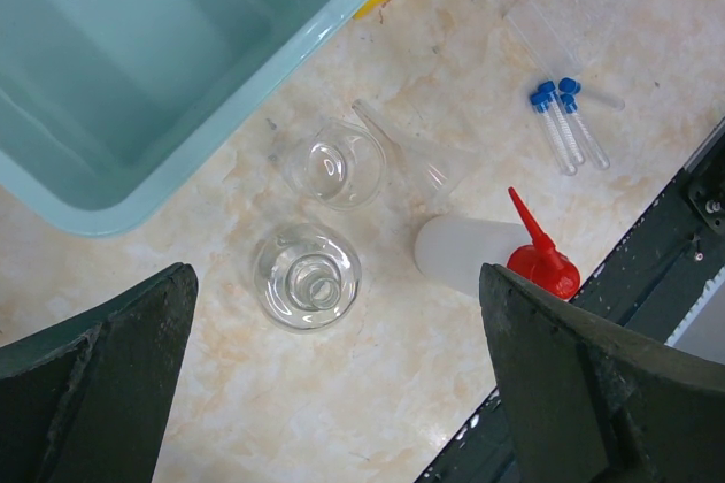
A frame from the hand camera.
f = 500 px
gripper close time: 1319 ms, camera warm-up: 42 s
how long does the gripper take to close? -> 1319 ms
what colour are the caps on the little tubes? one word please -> blue
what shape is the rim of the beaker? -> it's round, with a small pouring lip.
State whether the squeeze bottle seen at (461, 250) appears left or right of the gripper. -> right
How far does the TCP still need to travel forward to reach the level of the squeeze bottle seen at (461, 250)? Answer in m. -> 0.131
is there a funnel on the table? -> yes, there's a clear funnel lying on its side.
